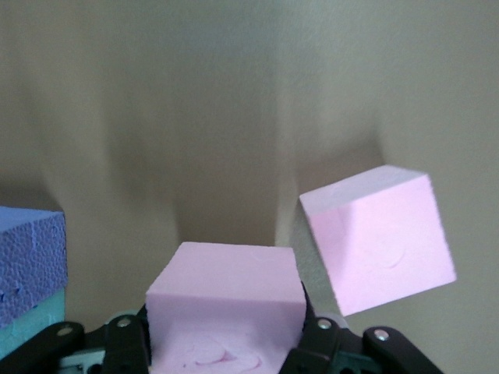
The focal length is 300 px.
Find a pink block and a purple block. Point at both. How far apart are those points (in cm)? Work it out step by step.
Pink block: pixel (375, 224), depth ≈ 15.6 cm
Purple block: pixel (33, 269), depth ≈ 20.0 cm
Offset in the image plane ≈ 21.3 cm
Depth offset = 20.0 − 15.6 = 4.4 cm
Distance = √(offset in the image plane² + depth offset²) = √(21.3² + 4.4²) = 21.7 cm
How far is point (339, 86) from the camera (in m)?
0.202
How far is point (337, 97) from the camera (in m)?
0.203
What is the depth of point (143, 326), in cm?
11.6
